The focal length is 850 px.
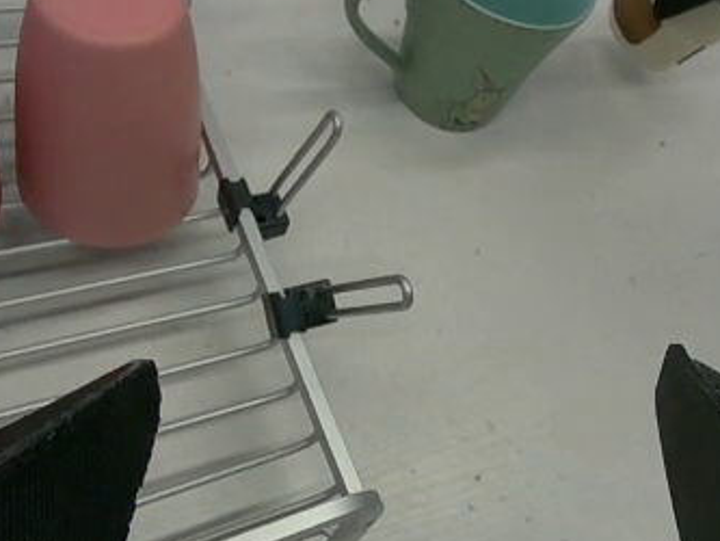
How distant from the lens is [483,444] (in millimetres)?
422

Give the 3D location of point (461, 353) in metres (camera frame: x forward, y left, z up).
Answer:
(0.446, -0.055, -0.044)

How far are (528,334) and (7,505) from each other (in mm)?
376

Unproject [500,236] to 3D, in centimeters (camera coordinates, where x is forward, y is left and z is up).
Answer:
(49.4, -8.4, 2.0)

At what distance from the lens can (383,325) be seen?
1.459 feet

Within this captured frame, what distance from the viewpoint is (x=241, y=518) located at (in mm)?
377

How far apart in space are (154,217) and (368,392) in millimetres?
134

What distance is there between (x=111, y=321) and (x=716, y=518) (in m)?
0.358

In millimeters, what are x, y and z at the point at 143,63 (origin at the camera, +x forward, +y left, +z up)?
(309, 76, 73)

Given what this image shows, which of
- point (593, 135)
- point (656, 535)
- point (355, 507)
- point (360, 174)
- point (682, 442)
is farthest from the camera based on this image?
point (593, 135)

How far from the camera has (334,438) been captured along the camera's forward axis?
331 millimetres

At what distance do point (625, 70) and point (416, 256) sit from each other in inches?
9.97

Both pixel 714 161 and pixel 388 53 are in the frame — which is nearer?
pixel 388 53

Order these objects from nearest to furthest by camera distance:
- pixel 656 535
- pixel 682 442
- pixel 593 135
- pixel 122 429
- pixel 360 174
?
pixel 682 442 < pixel 122 429 < pixel 656 535 < pixel 360 174 < pixel 593 135

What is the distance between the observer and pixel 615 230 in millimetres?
520

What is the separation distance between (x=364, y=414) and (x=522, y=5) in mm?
268

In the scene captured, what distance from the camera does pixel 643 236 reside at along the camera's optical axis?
52.2 centimetres

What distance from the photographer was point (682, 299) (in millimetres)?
503

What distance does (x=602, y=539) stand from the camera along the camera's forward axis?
0.409 metres

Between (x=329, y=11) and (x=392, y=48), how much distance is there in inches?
1.87

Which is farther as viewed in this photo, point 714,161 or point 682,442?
point 714,161

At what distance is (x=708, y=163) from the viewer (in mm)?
575

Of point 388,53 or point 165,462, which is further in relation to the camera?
point 388,53
